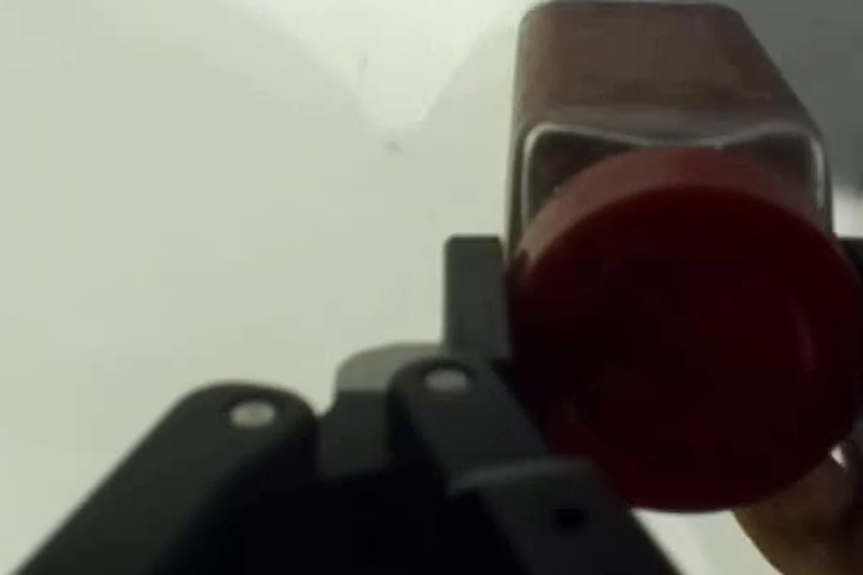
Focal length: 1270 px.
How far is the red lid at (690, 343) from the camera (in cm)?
16.2
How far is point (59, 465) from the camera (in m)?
0.355
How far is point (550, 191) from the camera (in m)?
0.175
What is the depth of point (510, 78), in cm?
29.1
